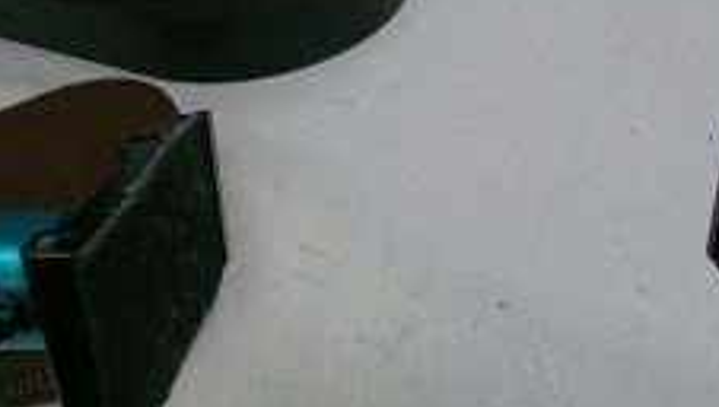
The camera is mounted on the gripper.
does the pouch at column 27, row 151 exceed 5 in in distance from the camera yes
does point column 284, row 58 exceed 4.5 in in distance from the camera yes
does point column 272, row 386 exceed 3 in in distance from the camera yes
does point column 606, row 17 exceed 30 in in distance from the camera no
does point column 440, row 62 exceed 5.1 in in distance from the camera yes
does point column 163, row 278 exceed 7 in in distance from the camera no
